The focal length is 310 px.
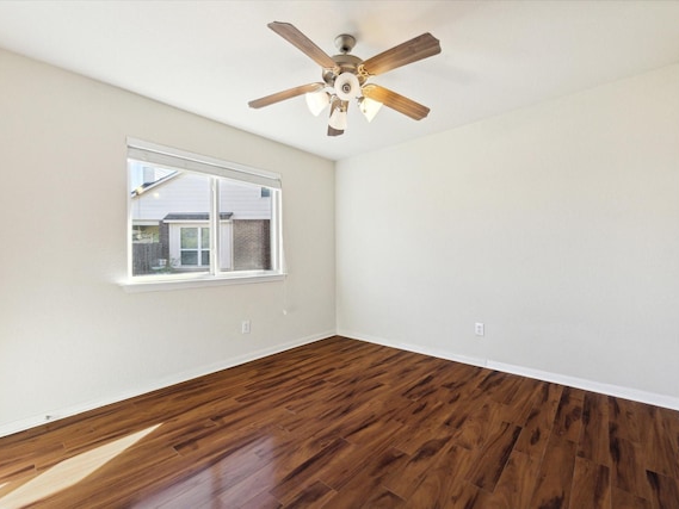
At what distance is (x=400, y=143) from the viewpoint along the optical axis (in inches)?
145

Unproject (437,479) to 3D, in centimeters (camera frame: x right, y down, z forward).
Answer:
(50, 115, 155)

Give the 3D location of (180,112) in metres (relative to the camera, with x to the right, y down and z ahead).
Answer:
(-1.45, -1.31, 2.89)

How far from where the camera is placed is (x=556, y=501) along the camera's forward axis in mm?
1390

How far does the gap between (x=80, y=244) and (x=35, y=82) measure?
113cm

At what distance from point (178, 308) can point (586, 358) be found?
3562 mm

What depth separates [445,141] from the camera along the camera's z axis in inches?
130

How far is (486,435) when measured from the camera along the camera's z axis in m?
1.90

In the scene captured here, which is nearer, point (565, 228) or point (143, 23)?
point (143, 23)

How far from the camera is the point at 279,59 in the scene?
2115mm

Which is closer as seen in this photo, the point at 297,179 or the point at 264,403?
the point at 264,403

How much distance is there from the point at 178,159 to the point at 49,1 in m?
1.30

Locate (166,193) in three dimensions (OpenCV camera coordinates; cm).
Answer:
(-160, -56, 291)

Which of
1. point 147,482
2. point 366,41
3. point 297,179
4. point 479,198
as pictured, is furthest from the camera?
point 297,179

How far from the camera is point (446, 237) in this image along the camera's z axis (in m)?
3.32

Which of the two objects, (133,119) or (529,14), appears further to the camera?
(133,119)

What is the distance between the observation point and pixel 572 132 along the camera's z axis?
99.7 inches

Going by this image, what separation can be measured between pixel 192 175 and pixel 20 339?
1.78 meters

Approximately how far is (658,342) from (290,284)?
340 centimetres

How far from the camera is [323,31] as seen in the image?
1.85 metres

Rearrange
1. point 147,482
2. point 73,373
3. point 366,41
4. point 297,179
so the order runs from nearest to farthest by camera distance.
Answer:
point 147,482 → point 366,41 → point 73,373 → point 297,179

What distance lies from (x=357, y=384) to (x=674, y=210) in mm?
2768

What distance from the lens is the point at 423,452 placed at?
177 centimetres
